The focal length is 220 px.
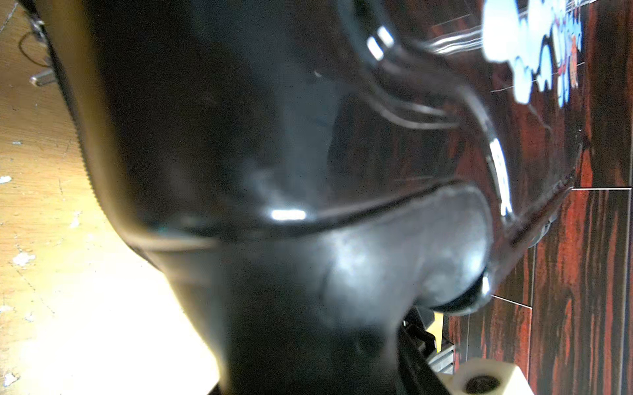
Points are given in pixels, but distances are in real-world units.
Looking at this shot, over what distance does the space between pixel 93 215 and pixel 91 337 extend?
9.3 cm

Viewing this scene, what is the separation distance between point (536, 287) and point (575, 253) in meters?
0.094

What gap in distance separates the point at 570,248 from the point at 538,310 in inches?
5.45

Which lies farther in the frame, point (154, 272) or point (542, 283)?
point (542, 283)

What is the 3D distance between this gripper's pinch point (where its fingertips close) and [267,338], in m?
0.037

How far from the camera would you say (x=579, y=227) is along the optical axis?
437 millimetres

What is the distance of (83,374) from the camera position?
0.177 metres

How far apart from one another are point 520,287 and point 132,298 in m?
0.688

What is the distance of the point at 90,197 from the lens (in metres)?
0.174

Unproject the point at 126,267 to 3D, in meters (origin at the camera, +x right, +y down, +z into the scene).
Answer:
(-0.166, 0.057, 0.189)

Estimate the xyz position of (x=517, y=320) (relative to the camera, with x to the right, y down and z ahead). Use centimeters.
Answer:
(44.3, 25.9, 49.5)

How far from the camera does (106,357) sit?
0.185 m

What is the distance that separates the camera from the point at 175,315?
21.2 centimetres

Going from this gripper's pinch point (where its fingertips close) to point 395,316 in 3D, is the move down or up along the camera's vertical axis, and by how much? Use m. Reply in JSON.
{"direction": "up", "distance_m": 0.022}

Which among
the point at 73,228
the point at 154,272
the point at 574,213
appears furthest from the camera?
the point at 574,213

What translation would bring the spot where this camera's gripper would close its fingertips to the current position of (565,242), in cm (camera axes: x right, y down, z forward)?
(49.8, 3.5, 35.2)

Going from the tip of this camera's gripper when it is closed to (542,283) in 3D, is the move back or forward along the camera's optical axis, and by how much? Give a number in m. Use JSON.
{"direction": "forward", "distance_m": 0.372}

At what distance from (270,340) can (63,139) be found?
21.9 cm

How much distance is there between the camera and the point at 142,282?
0.644 ft

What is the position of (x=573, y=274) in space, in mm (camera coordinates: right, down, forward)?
(508, 145, 441)

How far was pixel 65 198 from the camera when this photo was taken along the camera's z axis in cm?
16.6

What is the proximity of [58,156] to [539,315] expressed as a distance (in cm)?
77.7

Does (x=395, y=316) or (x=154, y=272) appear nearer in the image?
(x=395, y=316)

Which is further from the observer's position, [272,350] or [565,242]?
[565,242]

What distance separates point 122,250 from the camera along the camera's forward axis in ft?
0.615

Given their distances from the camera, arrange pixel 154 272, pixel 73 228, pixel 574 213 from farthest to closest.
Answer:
pixel 574 213 → pixel 154 272 → pixel 73 228

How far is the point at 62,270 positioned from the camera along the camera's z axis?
0.167 m
